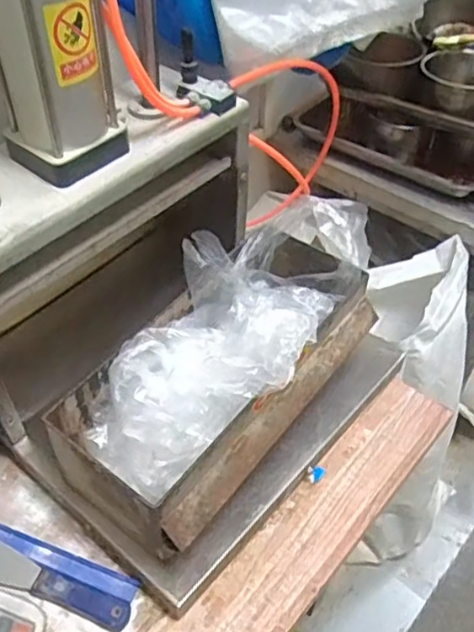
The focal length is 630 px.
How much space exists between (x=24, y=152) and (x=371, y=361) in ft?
1.851

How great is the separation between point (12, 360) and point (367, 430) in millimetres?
515

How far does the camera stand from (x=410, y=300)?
48.05 inches

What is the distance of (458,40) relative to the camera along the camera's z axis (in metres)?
1.193

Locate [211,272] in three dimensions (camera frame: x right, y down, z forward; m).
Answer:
(-0.034, -0.057, 0.814)

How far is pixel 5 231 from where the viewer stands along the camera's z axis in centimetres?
66.5

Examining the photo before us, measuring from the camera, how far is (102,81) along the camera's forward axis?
0.715 meters

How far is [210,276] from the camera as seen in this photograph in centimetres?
81.7

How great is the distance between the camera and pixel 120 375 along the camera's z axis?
702 millimetres

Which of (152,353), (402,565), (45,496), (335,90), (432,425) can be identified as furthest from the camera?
(402,565)

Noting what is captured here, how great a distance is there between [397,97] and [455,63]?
0.126 metres

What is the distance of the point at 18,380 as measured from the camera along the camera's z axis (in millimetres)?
889

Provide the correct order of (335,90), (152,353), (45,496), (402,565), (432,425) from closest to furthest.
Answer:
1. (152,353)
2. (45,496)
3. (432,425)
4. (335,90)
5. (402,565)

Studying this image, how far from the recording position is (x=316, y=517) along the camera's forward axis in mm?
808

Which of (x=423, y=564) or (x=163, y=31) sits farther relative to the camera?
(x=423, y=564)

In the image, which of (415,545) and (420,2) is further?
(415,545)

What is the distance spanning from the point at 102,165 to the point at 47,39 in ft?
0.545

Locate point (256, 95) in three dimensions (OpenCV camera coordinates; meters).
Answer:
(0.036, -0.434, 1.245)

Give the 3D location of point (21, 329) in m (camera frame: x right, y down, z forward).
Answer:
(-0.320, 0.020, 0.910)

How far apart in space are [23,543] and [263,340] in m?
0.397

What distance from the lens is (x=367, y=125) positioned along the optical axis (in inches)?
50.75

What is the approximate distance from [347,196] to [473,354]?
0.446 m

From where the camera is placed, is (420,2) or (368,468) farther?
(420,2)
